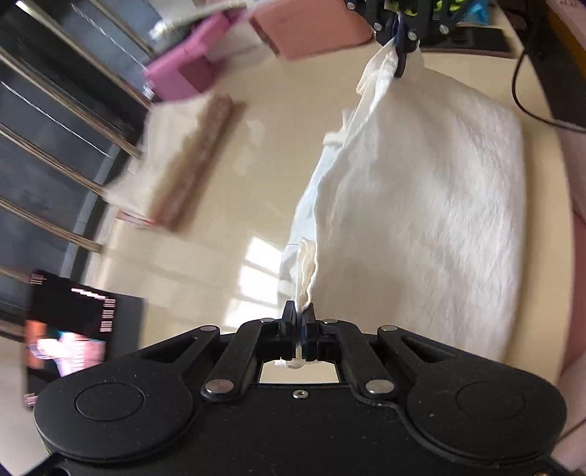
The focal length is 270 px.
The camera is separated from the point at x=418, y=286 by 0.169 m.
In this image, the point at x=96, y=107 is behind the point at x=212, y=247 by roughly 0.145 m.
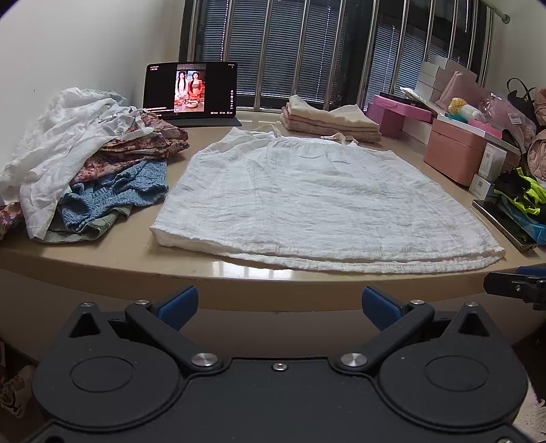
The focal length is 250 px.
The camera is separated from the point at x=146, y=48 by 0.591 m.
In this image, the point at x=321, y=89 is behind the point at x=426, y=246 by roughly 0.632 m.
